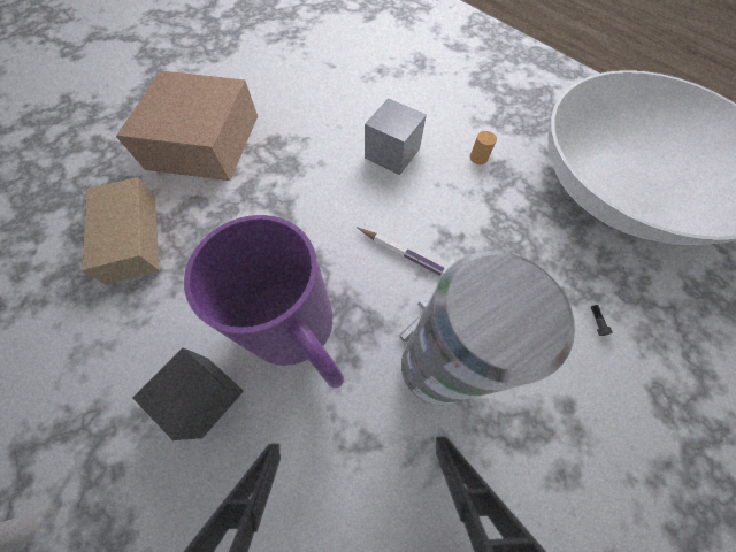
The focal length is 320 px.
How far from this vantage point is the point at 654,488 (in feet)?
0.684

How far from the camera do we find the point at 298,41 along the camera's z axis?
1.349 ft

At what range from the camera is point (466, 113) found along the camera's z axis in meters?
0.357

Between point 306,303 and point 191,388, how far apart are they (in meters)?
0.098

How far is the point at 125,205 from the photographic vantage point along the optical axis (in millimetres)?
269

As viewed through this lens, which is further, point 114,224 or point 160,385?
point 114,224

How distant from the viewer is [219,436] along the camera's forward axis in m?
0.220

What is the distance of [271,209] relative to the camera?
300 mm

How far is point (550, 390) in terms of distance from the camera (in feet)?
0.766

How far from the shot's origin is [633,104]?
0.324 m

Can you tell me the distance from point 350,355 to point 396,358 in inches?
1.38

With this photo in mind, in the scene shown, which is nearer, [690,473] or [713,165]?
[690,473]

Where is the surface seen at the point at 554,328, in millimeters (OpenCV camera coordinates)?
(67, 19, 115)

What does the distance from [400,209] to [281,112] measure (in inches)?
7.22

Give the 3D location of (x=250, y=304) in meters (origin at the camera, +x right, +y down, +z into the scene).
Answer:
(-0.093, 0.022, 0.251)

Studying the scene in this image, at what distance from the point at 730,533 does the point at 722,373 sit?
0.341ft

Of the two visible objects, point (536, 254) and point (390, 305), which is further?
point (536, 254)
